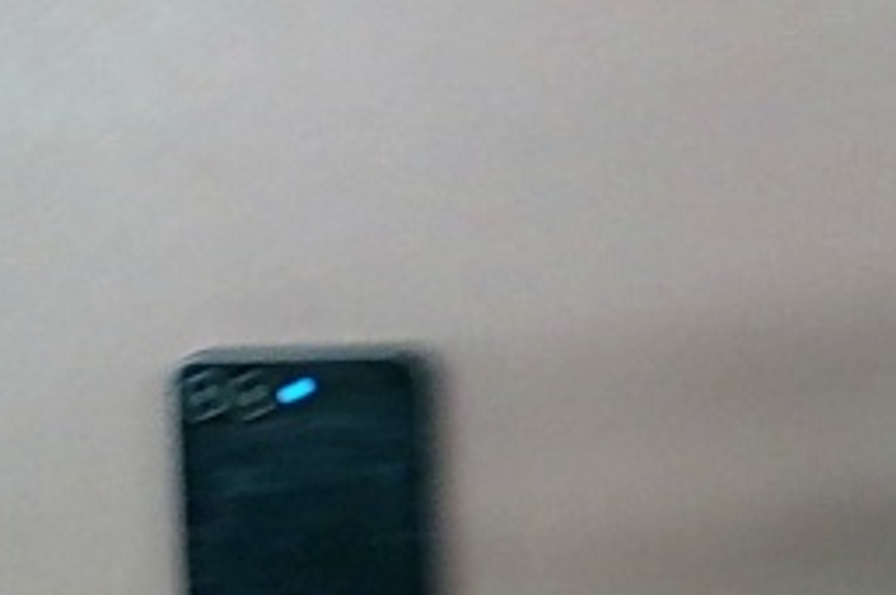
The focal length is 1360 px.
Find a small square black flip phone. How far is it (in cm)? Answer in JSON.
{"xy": [309, 502], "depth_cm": 38.4}
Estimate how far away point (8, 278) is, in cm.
38.6
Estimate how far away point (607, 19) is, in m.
0.38
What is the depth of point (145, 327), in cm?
38.6
